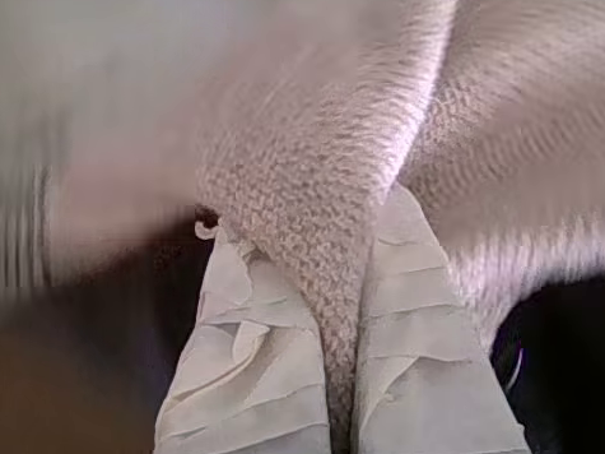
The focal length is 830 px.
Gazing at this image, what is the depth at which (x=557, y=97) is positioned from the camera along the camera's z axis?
142 mm

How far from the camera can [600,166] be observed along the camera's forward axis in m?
0.138

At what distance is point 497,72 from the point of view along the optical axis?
139 mm

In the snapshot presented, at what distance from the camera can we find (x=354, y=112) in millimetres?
126

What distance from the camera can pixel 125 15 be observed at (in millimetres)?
943

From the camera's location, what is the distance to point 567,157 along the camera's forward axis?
139 mm

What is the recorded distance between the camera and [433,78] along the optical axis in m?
0.133

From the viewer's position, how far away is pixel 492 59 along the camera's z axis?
0.139m

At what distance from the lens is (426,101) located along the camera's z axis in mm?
130
